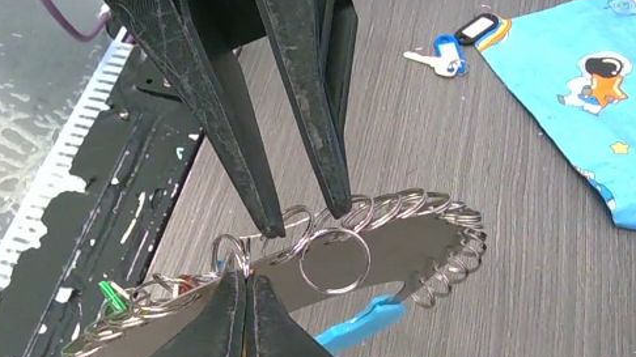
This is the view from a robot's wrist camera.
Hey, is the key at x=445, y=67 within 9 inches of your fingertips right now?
no
